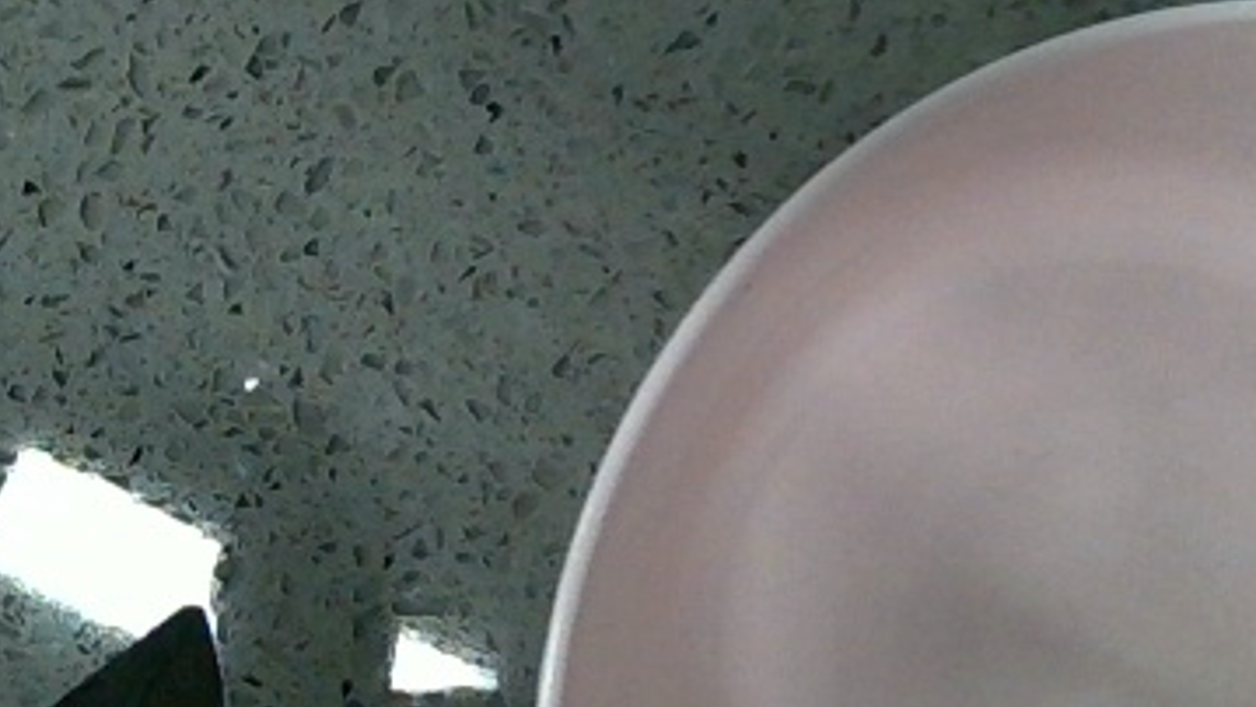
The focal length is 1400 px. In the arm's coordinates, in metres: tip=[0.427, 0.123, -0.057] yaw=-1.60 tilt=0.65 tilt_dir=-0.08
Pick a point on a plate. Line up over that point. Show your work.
Plate: at (1229, 330)
Going straight down, the gripper lands at: (709, 605)
Gap right in the picture ≈ 0.055 m
Gap up in the picture ≈ 0.030 m
Picture right, in the arm's axes = (cos(yaw), sin(yaw)) = (cos(-1.60), sin(-1.60)) = (-0.029, -1.000)
Picture up, in the arm's axes = (-sin(yaw), cos(yaw)) = (1.000, -0.029)
Move = gap right × picture right + gap up × picture up = 0.055 × (-0.029, -1.000) + 0.030 × (1.000, -0.029) = (0.028, -0.056) m
Goal = tip + move = (0.427, 0.123) + (0.028, -0.056) = (0.455, 0.067) m
Length of the move = √(0.028² + (-0.056)²) = 0.063 m
Lined up before the move (within 0.02 m)? 0.063 ≥ 0.02, so no
